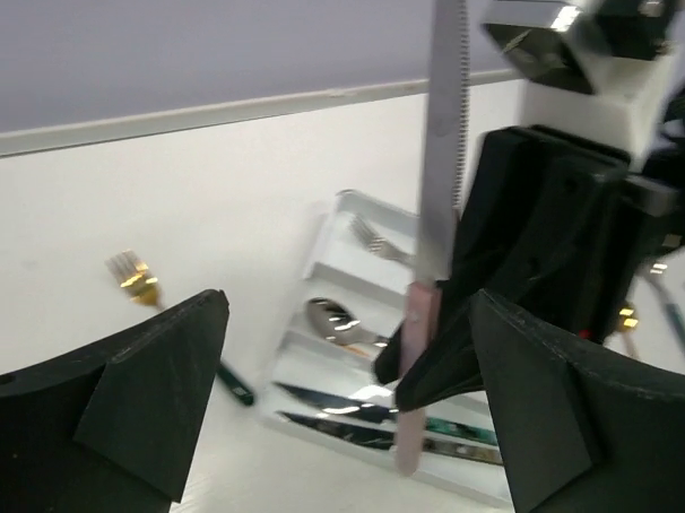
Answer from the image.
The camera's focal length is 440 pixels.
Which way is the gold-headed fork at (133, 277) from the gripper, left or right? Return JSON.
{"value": "left"}

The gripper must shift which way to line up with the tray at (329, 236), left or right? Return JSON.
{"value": "left"}

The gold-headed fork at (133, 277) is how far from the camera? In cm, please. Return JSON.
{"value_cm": 42.1}

